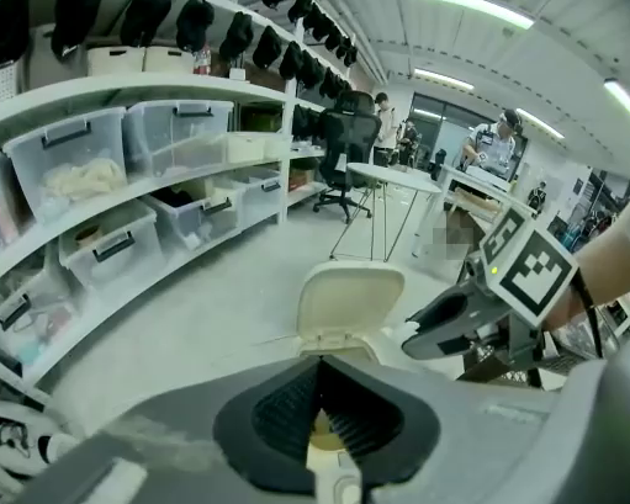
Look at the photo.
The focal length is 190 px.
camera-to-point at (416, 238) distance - 73.1 inches
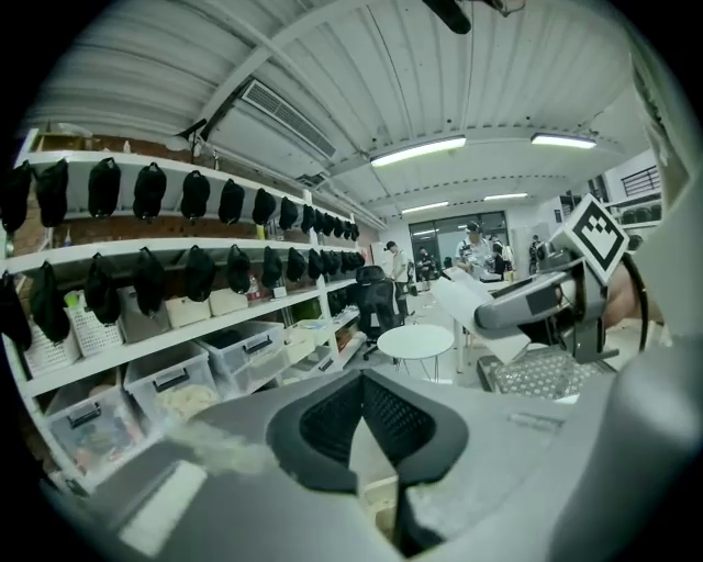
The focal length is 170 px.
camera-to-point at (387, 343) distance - 41.7 inches
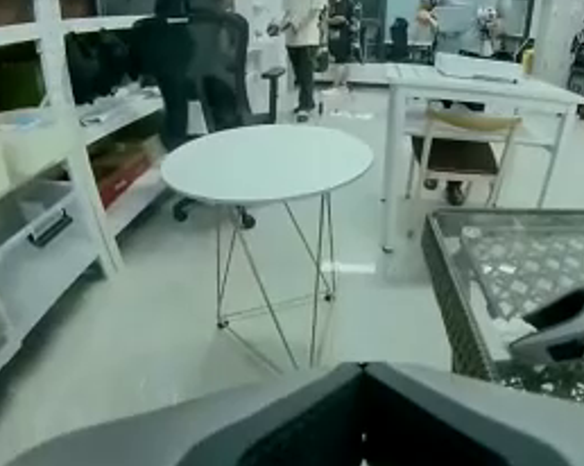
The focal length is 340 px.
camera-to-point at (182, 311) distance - 51.8 inches
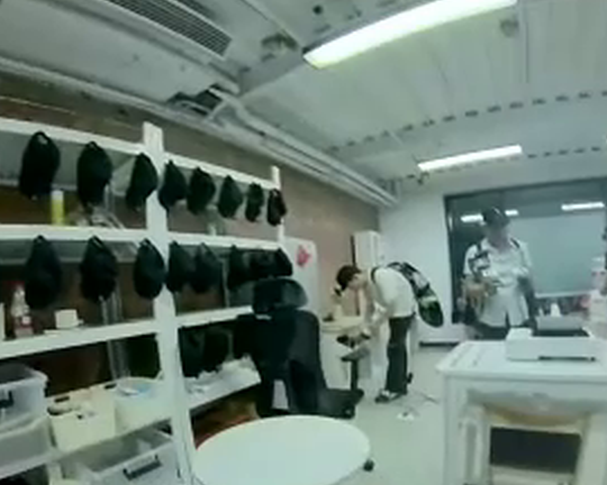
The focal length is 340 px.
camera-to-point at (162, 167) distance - 64.2 inches
